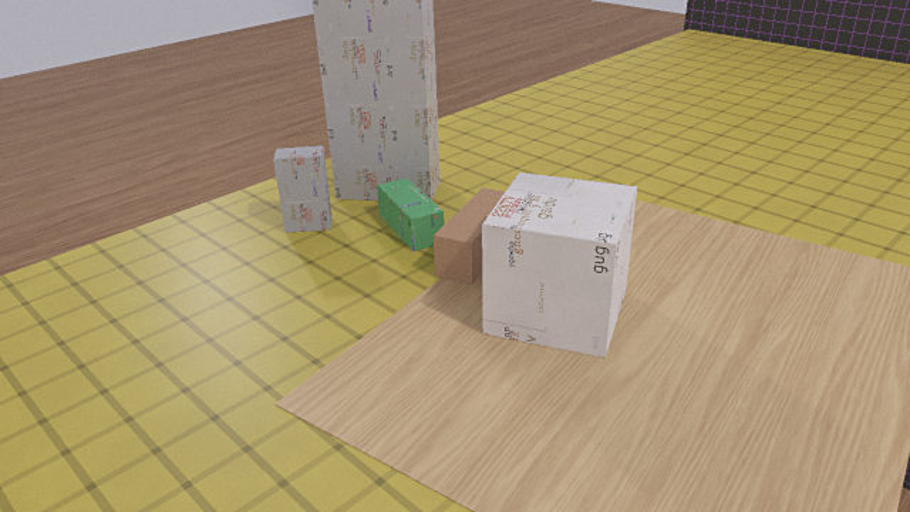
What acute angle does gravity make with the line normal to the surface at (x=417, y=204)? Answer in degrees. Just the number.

0

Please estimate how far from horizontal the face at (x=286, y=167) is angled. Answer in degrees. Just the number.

90

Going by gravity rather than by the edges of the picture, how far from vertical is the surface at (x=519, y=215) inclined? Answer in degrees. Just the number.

90

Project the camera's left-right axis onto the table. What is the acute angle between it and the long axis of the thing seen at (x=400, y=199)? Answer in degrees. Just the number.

63

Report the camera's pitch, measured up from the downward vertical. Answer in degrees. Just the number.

60

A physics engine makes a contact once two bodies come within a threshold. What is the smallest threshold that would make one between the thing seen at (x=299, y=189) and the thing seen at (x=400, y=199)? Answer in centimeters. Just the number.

4.8

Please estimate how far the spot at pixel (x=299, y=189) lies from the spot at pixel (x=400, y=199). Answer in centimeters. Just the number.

9.8

